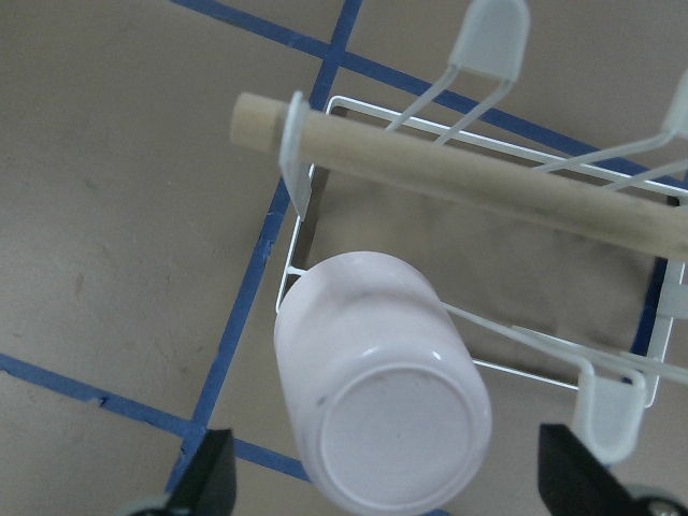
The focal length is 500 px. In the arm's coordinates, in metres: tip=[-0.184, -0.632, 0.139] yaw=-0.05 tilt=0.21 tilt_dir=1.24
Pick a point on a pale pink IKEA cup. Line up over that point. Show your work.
Pale pink IKEA cup: at (381, 431)
Going straight down, the gripper lands at: (382, 437)
Offset right in the picture ≈ -0.003 m
Offset up in the picture ≈ 0.007 m
Picture right, in the arm's axes = (cos(yaw), sin(yaw)) = (cos(-0.05), sin(-0.05)) = (0.999, -0.050)
Picture up, in the arm's axes = (-sin(yaw), cos(yaw)) = (0.050, 0.999)
Move = offset right · picture right + offset up · picture up = -0.003 · (0.999, -0.050) + 0.007 · (0.050, 0.999) = (-0.003, 0.007) m
New position = tip + move = (-0.184, -0.632) + (-0.003, 0.007) = (-0.187, -0.625) m
Distance to move = √((-0.003)² + 0.007²) = 0.008 m
Lined up to begin with (within 0.02 m)? 0.008 < 0.02, so yes
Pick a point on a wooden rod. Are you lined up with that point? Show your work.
Wooden rod: at (483, 177)
Going straight down, the gripper lands at: (382, 437)
Offset right in the picture ≈ 0.021 m
Offset up in the picture ≈ 0.073 m
Picture right, in the arm's axes = (cos(yaw), sin(yaw)) = (cos(-0.05), sin(-0.05)) = (0.999, -0.050)
Picture up, in the arm's axes = (-sin(yaw), cos(yaw)) = (0.050, 0.999)
Move = offset right · picture right + offset up · picture up = 0.021 · (0.999, -0.050) + 0.073 · (0.050, 0.999) = (0.025, 0.072) m
New position = tip + move = (-0.184, -0.632) + (0.025, 0.072) = (-0.159, -0.560) m
Distance to move = √(0.025² + 0.072²) = 0.076 m
Lined up (within 0.02 m)? 0.076 ≥ 0.02, so no
